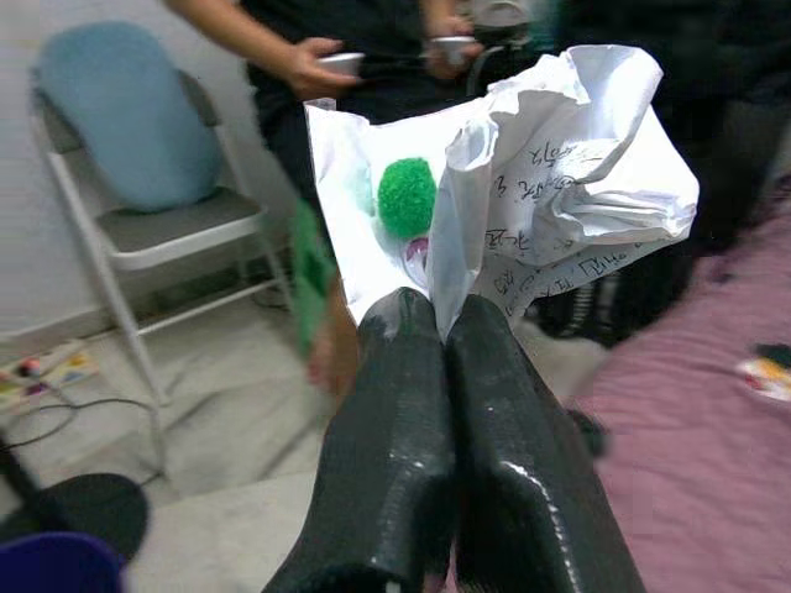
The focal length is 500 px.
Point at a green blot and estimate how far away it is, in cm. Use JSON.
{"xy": [407, 197], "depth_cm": 11.6}
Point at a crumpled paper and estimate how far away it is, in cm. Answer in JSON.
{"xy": [544, 185], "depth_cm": 10.5}
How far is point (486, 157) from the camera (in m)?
0.082
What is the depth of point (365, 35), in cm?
85.1
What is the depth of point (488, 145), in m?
0.084
